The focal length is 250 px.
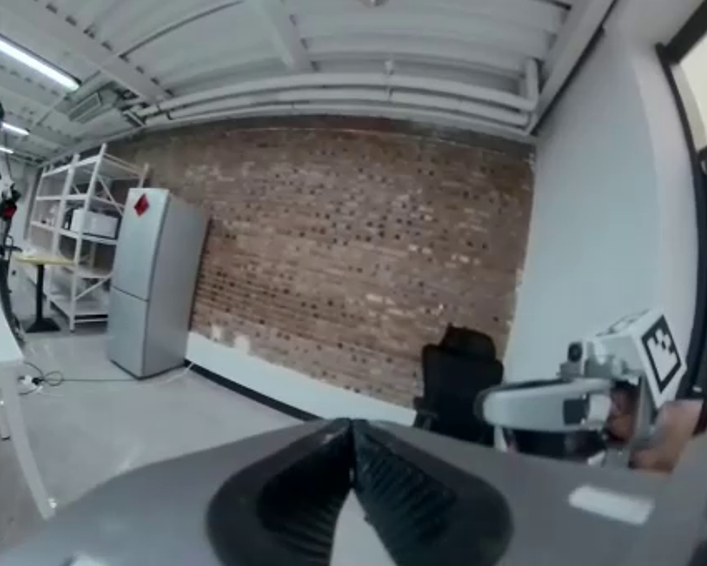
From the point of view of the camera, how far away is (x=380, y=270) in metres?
1.785

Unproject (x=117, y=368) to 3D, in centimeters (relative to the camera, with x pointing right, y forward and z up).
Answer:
(-191.2, 150.1, -67.6)

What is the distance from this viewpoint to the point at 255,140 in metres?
2.068

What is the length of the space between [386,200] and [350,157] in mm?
479

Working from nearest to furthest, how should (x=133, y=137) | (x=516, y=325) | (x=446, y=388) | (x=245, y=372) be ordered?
(x=446, y=388) → (x=516, y=325) → (x=245, y=372) → (x=133, y=137)

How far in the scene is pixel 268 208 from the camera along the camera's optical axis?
1981 mm

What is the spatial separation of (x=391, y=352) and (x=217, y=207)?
1960 millimetres

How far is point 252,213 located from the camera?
200.7 centimetres

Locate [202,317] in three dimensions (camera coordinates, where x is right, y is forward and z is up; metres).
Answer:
(-1.359, 2.030, -0.298)

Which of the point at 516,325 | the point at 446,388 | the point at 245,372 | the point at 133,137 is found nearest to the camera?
the point at 446,388

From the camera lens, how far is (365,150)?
1.871 meters

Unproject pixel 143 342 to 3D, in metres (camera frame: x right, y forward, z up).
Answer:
(-1.561, 1.506, -0.427)

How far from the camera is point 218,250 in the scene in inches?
80.49

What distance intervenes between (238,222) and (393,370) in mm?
1746

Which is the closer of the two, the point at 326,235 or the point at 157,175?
the point at 326,235

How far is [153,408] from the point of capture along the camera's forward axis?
1.287 m

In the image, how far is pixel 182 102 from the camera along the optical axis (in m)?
1.803

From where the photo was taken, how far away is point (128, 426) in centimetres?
103.2

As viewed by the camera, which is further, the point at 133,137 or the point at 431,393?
the point at 133,137

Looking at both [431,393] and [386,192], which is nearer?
[431,393]

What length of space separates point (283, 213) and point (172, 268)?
39.21 inches

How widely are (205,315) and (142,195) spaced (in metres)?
1.129

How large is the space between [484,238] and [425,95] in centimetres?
108.8
